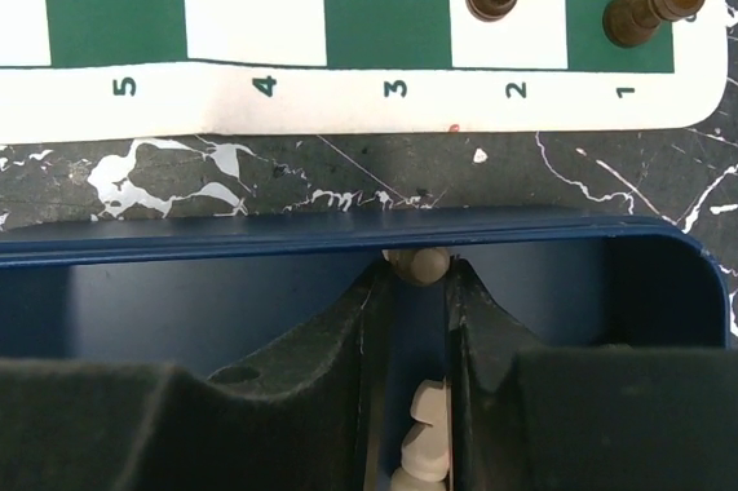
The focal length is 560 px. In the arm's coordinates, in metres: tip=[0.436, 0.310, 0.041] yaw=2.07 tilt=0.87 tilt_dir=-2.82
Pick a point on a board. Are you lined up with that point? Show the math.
Board: at (119, 12)
Spot straight below the gripper: (416, 270)
Gap right in the picture ≈ -0.076 m
Gap up in the picture ≈ 0.069 m
Picture right, in the arm's axes = (cos(yaw), sin(yaw)) = (cos(2.07), sin(2.07)) = (-0.479, 0.878)
Picture up, in the arm's axes = (-sin(yaw), cos(yaw)) = (-0.878, -0.479)
Move = gap right × picture right + gap up × picture up = -0.076 × (-0.479, 0.878) + 0.069 × (-0.878, -0.479) = (-0.024, -0.100) m
Goal = tip + move = (0.436, 0.310) + (-0.024, -0.100) = (0.412, 0.210) m
Distance to move = √((-0.024)² + (-0.100)²) = 0.103 m
Lined up (within 0.02 m)? 0.103 ≥ 0.02, so no
